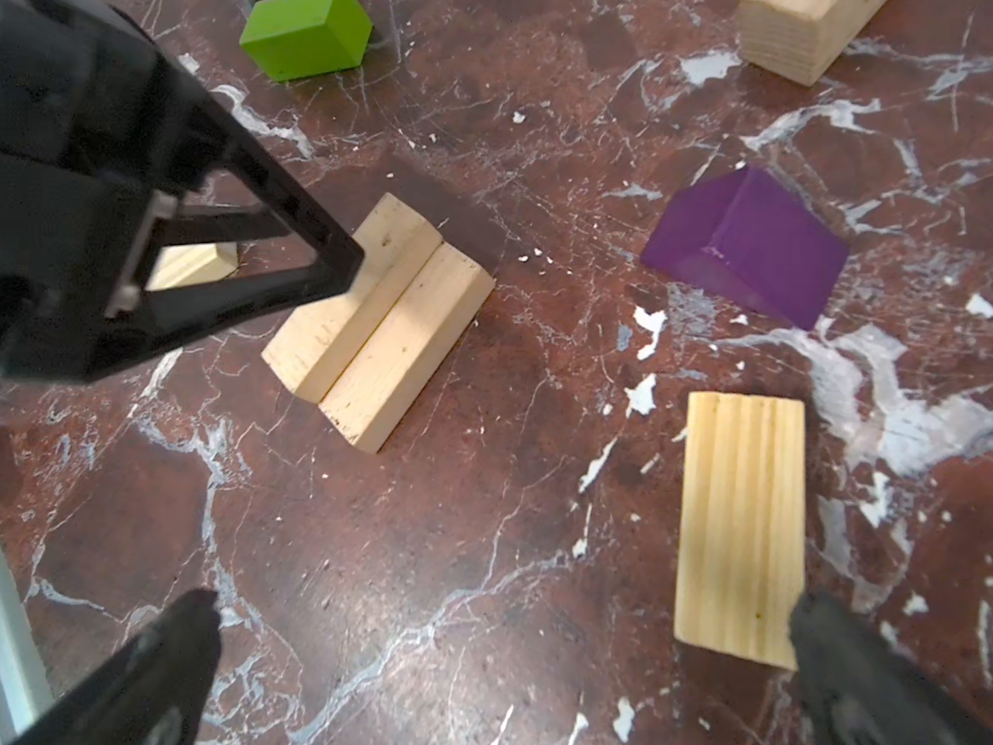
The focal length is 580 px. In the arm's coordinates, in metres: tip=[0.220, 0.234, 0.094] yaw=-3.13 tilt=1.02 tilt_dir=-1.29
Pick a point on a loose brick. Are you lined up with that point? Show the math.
Loose brick: at (739, 526)
Going straight down, the gripper lands at: (613, 617)
Gap right in the image ≈ 0.038 m
Gap up in the image ≈ 0.019 m
Image right, in the arm's axes = (cos(yaw), sin(yaw)) = (cos(-3.13), sin(-3.13)) = (-1.000, -0.012)
Image up, in the arm's axes = (-sin(yaw), cos(yaw)) = (0.012, -1.000)
Move = gap right * image right + gap up * image up = 0.038 * (-1.000, -0.012) + 0.019 * (0.012, -1.000) = (-0.038, -0.019) m
Target = tip + move = (0.220, 0.234) + (-0.038, -0.019) = (0.182, 0.215) m
Distance to move = sqrt((-0.038)^2 + (-0.019)^2) = 0.042 m
Lined up (within 0.02 m)? 0.042 >= 0.02, so no
